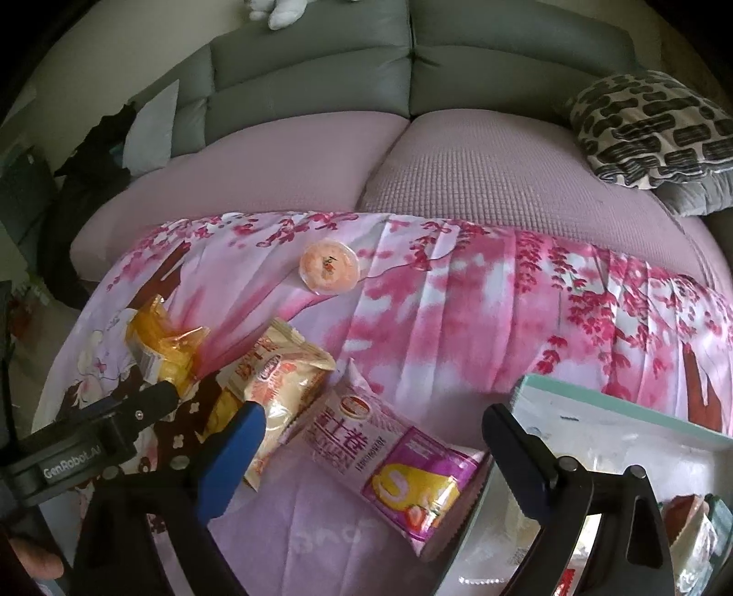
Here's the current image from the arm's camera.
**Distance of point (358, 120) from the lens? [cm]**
56.9 centimetres

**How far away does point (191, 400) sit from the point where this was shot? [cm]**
18.5 centimetres

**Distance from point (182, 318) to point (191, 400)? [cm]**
8.7 centimetres

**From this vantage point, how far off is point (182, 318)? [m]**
0.228 metres

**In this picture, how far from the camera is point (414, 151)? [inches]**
15.2 inches

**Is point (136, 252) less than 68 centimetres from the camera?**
Yes

